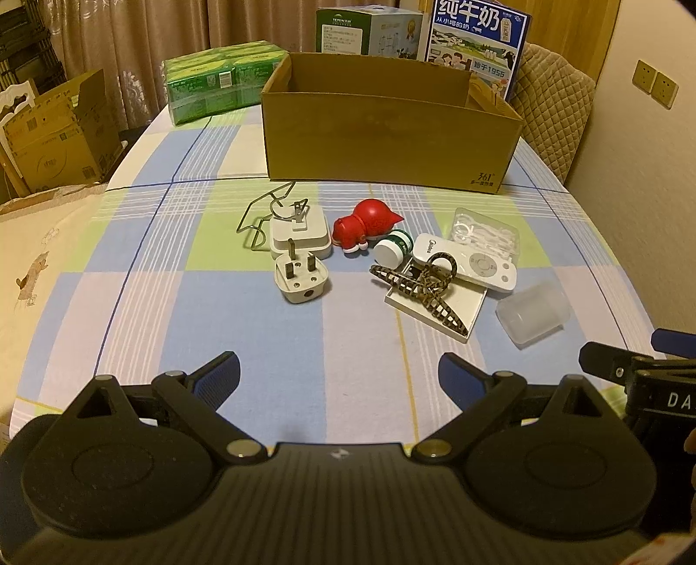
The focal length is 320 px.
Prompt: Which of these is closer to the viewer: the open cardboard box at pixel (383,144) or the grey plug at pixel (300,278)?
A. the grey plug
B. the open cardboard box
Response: A

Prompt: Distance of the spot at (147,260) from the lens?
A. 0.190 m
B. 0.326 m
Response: B

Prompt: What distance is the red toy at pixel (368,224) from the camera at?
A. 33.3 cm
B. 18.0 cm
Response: A

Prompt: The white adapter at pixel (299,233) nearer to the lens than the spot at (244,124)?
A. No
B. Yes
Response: B

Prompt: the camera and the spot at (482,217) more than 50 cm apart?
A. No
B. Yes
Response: A

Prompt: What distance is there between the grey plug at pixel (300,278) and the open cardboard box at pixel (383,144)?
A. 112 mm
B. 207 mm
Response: B

